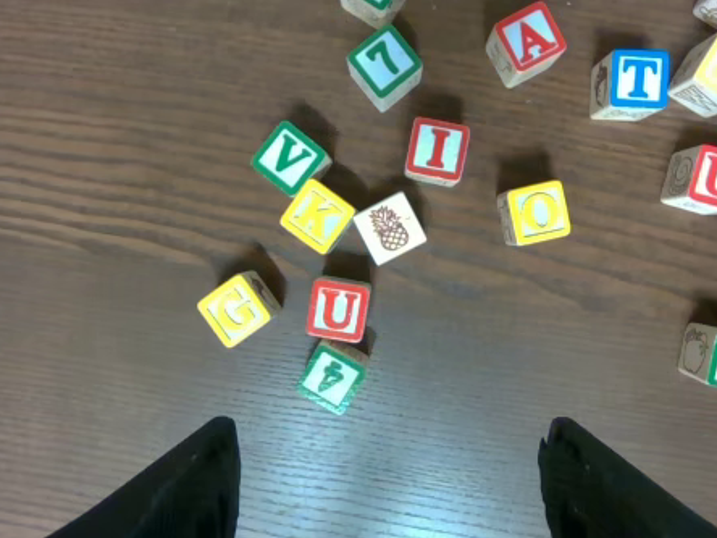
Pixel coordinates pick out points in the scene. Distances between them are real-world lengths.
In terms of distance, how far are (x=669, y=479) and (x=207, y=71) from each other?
36.7 cm

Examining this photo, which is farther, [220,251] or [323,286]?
[220,251]

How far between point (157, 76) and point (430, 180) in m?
0.171

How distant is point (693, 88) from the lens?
0.270 metres

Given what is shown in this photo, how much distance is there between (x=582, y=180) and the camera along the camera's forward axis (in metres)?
0.299

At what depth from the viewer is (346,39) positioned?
303 millimetres

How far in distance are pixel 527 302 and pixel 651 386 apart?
0.091 m

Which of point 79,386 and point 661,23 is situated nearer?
point 661,23

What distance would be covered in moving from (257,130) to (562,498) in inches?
10.67

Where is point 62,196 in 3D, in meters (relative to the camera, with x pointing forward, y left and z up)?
(0.320, 0.176, 0.043)

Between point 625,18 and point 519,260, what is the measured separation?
0.153 metres

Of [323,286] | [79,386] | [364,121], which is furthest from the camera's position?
[79,386]

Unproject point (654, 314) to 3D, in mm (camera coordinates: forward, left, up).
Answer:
(301, -175, -27)

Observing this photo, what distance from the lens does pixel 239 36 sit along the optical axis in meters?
0.307

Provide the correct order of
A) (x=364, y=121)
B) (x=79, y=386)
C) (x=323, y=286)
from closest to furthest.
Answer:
(x=323, y=286) < (x=364, y=121) < (x=79, y=386)

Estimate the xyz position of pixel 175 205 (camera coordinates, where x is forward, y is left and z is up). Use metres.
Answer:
(0.316, 0.108, 0.037)

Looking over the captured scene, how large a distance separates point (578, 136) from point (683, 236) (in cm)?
8.6

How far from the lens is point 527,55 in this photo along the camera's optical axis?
268mm

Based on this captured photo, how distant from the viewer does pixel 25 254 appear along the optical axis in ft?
1.062

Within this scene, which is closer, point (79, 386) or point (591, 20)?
point (591, 20)

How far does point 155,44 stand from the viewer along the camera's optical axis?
0.310 metres

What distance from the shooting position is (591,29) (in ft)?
0.961

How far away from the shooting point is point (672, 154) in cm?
29.4
